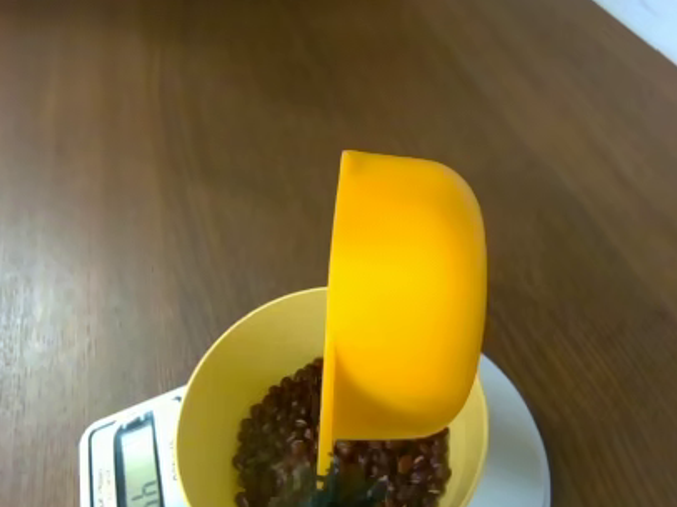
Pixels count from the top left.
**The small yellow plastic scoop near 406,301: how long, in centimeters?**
5.5 cm

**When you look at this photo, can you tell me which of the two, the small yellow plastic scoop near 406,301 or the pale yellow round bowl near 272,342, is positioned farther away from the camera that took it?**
The pale yellow round bowl

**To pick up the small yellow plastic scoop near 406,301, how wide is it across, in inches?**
1.1 in

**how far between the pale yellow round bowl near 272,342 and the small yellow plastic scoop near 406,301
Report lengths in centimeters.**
16.1 cm

